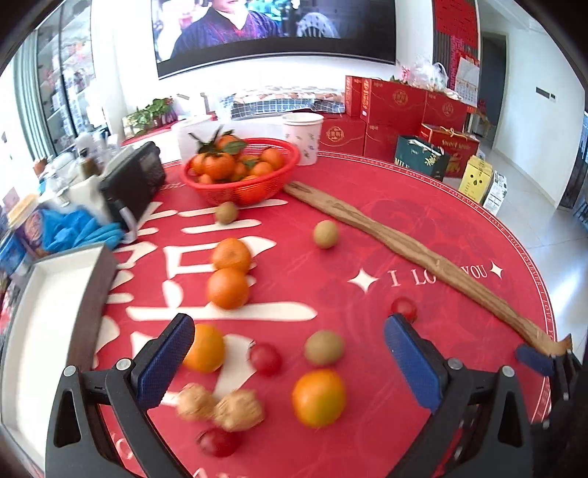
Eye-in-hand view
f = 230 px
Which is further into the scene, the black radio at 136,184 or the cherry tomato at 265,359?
the black radio
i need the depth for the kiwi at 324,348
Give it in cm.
~14 centimeters
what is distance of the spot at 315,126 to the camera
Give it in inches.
~13 inches
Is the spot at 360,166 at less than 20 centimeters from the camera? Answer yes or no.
no
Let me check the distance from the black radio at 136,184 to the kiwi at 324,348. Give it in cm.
~34 centimeters
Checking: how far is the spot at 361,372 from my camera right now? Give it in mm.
~145 millimeters
